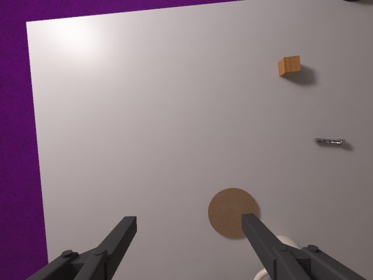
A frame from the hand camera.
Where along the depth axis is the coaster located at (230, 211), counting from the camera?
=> 370 mm
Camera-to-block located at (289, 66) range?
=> 339 mm
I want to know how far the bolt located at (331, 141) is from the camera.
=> 355 mm
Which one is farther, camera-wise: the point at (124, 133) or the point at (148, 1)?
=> the point at (148, 1)
